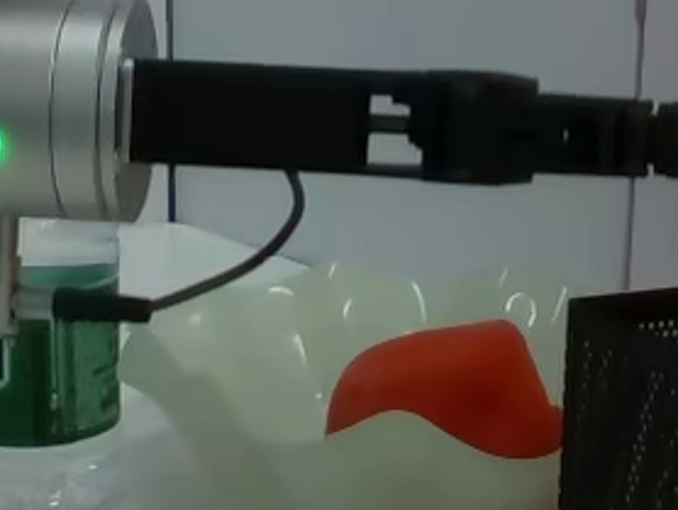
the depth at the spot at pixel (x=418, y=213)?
80.4 centimeters
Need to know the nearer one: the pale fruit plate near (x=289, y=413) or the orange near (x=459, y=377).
the orange
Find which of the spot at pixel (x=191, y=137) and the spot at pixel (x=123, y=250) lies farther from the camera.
the spot at pixel (x=123, y=250)
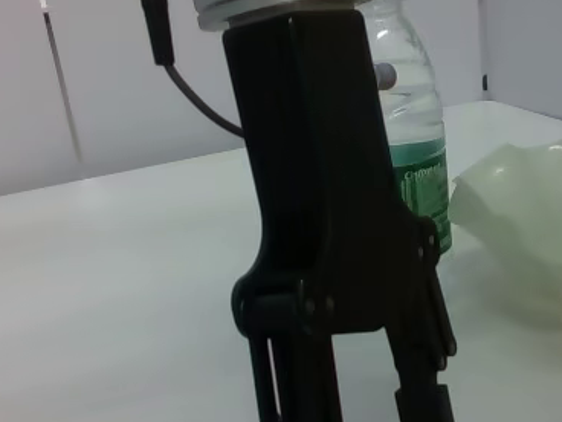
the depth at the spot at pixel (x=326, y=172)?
26.5 centimeters
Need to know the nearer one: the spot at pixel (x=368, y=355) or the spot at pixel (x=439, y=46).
the spot at pixel (x=368, y=355)
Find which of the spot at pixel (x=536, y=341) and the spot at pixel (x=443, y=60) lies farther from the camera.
the spot at pixel (x=443, y=60)
